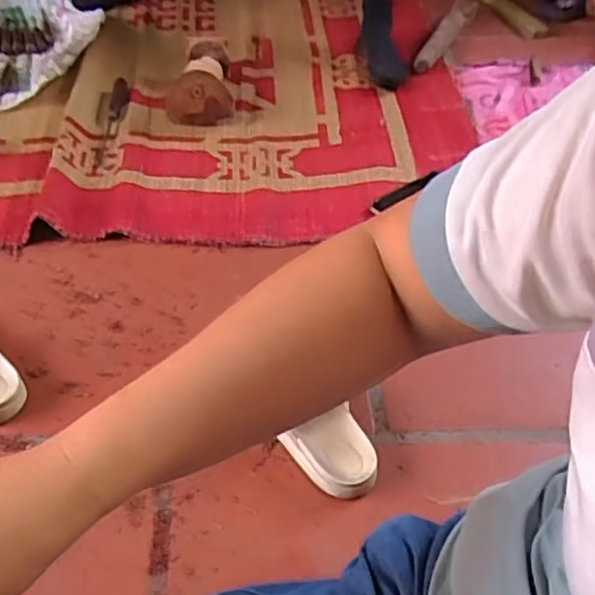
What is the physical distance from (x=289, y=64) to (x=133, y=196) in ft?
1.694

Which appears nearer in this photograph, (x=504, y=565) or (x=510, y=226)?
(x=510, y=226)

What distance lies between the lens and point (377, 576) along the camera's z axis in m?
0.407

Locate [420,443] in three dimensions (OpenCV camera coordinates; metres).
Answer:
(0.138, 0.167, 0.719)

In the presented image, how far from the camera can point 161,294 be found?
850 millimetres

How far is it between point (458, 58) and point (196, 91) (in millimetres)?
532

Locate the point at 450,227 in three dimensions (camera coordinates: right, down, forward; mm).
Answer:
(64, -28, 285)

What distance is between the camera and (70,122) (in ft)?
3.525

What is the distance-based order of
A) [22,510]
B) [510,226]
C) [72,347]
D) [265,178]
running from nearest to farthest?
[22,510], [510,226], [72,347], [265,178]

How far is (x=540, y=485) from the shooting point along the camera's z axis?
40.5cm

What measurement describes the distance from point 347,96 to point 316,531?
33.55 inches

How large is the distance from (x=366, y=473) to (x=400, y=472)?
55 millimetres

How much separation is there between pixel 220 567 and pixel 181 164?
681 millimetres

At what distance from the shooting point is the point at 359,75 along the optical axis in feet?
4.241

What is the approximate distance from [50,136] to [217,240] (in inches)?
15.11

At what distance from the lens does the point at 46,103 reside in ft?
3.719

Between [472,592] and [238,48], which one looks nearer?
[472,592]

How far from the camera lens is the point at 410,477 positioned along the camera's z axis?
685mm

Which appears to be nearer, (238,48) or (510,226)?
(510,226)

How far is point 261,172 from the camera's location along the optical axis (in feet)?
3.430

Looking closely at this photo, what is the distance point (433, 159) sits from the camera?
43.74 inches

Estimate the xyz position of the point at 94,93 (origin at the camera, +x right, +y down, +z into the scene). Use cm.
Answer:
(-37.2, -36.4, 120.1)

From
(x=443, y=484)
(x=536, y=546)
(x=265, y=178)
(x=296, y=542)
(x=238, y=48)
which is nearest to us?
(x=536, y=546)
